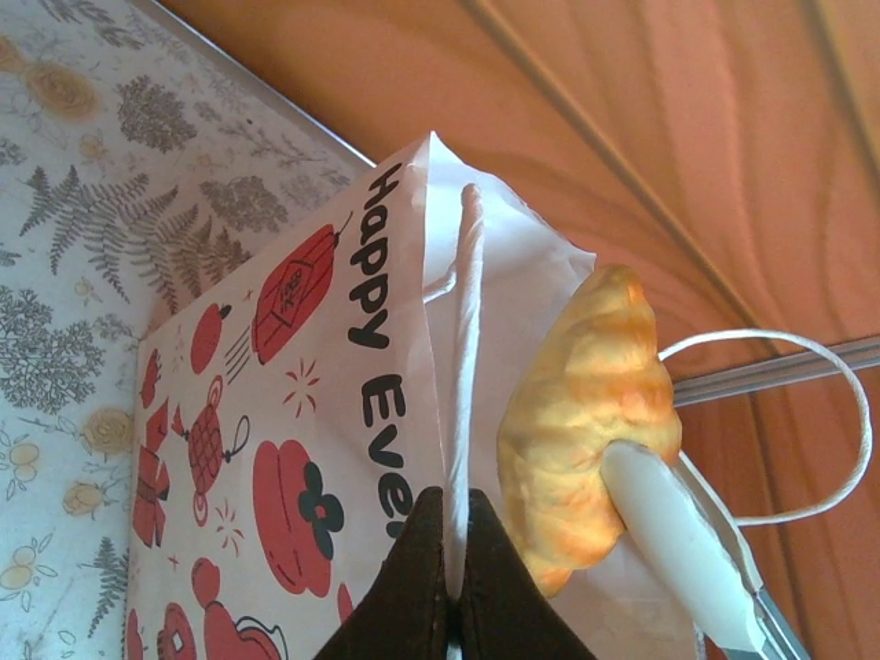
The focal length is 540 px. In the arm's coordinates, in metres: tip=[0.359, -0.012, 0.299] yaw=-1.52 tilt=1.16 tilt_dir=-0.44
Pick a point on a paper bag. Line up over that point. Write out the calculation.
Paper bag: pixel (292, 413)
Where the gripper would land: (39, 575)
Offset right in the image ≈ 0.018 m
Offset up in the image ≈ 0.044 m
Image right, in the arm's axes = (cos(yaw), sin(yaw)) = (cos(-1.52), sin(-1.52)) = (0.051, -0.999)
Image up, in the arm's axes = (-sin(yaw), cos(yaw)) = (0.999, 0.051)
Move = offset right × image right + offset up × image up = 0.018 × (0.051, -0.999) + 0.044 × (0.999, 0.051) = (0.045, -0.016) m
New position = tip + move = (0.359, -0.012) + (0.045, -0.016) = (0.404, -0.028) m
Length of the move = √(0.045² + (-0.016)²) = 0.048 m
Lined up already (within 0.02 m)? 0.048 ≥ 0.02, so no
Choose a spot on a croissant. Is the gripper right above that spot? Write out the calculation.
Croissant: pixel (594, 388)
Where the gripper would land: (39, 575)
Offset right in the image ≈ 0.097 m
Offset up in the image ≈ 0.056 m
Image right, in the arm's axes = (cos(yaw), sin(yaw)) = (cos(-1.52), sin(-1.52)) = (0.051, -0.999)
Image up, in the arm's axes = (-sin(yaw), cos(yaw)) = (0.999, 0.051)
Move = offset right × image right + offset up × image up = 0.097 × (0.051, -0.999) + 0.056 × (0.999, 0.051) = (0.061, -0.094) m
New position = tip + move = (0.359, -0.012) + (0.061, -0.094) = (0.420, -0.106) m
Length of the move = √(0.061² + (-0.094)²) = 0.112 m
Lined up (within 0.02 m)? 0.112 ≥ 0.02, so no
